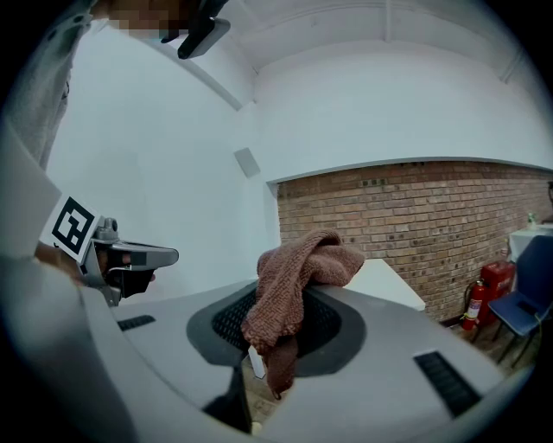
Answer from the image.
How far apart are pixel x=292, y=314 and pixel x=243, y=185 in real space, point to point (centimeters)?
107.8 cm

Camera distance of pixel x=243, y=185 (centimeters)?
105.7 cm

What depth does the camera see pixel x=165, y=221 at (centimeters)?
51.0 cm

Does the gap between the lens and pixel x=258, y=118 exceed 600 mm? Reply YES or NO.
YES

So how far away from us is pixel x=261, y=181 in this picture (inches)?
41.1 in

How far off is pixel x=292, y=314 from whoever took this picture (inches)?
2.9 in

